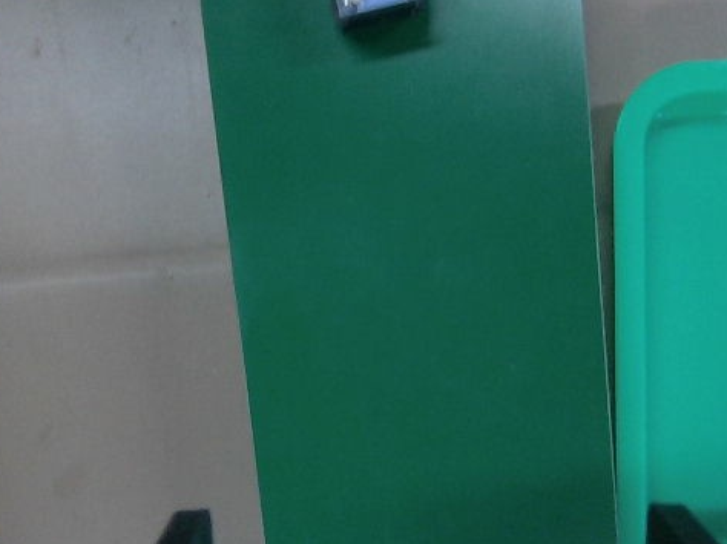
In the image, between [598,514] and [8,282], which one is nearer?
[598,514]

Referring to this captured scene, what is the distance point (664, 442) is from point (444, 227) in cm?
18.1

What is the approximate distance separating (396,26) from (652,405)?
0.754 feet

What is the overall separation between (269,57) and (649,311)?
22.3 cm

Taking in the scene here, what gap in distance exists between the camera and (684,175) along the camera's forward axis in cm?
34.7

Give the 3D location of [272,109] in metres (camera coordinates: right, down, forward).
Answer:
(-0.036, -0.063, 0.277)

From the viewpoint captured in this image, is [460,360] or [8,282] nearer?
[460,360]

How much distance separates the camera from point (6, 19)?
34.6 cm

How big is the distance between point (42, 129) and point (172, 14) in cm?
8.6

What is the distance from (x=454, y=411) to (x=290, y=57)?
0.156 m

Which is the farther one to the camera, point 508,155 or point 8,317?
point 8,317

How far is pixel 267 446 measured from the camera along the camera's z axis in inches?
11.55

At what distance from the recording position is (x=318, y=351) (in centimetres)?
28.9

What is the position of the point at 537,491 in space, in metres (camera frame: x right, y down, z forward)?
(0.073, 0.092, 0.296)

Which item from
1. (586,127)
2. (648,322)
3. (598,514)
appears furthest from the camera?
(648,322)

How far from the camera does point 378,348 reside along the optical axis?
28.8 centimetres

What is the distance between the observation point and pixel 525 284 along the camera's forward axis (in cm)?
28.5

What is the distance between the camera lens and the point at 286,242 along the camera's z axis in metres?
0.283

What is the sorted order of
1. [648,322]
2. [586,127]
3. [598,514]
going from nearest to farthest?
1. [586,127]
2. [598,514]
3. [648,322]

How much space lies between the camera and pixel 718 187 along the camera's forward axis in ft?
1.139

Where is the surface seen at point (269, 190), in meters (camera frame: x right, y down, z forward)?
(-0.037, -0.032, 0.280)

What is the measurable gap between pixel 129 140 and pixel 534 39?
0.656 ft

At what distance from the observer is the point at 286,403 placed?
291 mm
